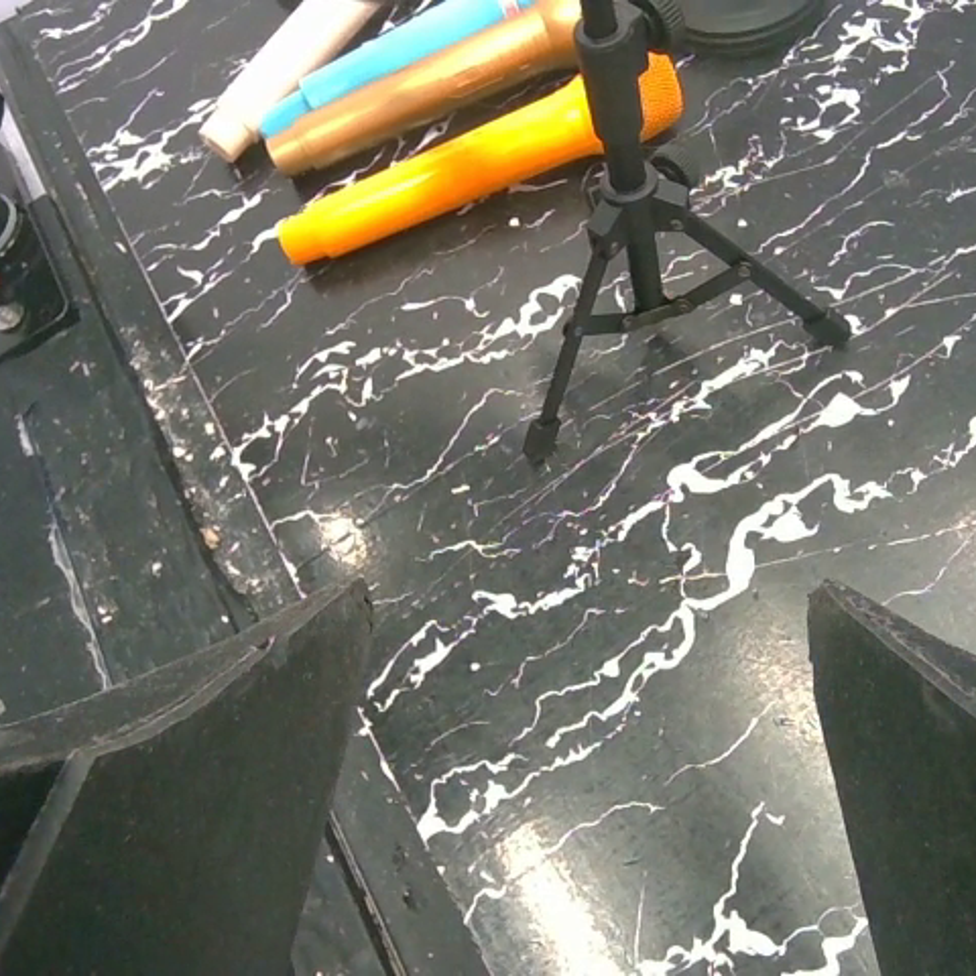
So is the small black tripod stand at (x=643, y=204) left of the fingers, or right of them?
Right

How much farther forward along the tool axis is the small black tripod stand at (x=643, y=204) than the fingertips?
Around 8.1 in

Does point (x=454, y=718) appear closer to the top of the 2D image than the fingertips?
No

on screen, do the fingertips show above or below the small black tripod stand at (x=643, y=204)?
Below

